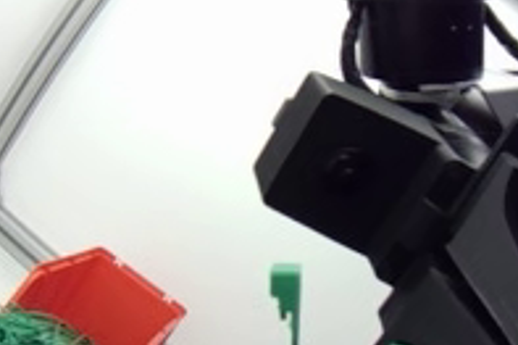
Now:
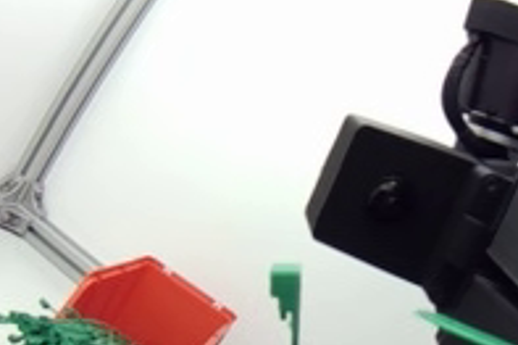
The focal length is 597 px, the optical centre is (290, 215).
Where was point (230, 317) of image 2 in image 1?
[179, 311]
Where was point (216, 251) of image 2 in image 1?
[169, 241]
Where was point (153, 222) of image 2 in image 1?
[106, 210]
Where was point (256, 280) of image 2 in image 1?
[209, 274]
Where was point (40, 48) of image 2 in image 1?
[0, 33]
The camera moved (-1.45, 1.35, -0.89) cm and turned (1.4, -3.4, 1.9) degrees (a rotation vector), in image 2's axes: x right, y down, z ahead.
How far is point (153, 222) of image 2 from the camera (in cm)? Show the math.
In image 1: (106, 210)
Lens distortion: too large to triangulate
Depth ≈ 88.8 cm
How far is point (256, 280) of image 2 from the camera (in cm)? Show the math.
In image 1: (209, 274)
Lens distortion: small
Corrected for the turn = (209, 274) rotated by (-1.4, 3.4, -1.9) degrees = (247, 290)
Parallax in y = 290 − 280 = 10 px
Pixels from centre = 290 − 215 = 75 px
Depth = (focal length × move down − pixels from centre × move ahead) / parallax = (597 × 1.35 − 75 × (-0.89)) / 10 = (805.95 − (-66.75)) / 10 = 872.7 / 10 = 87.3 cm
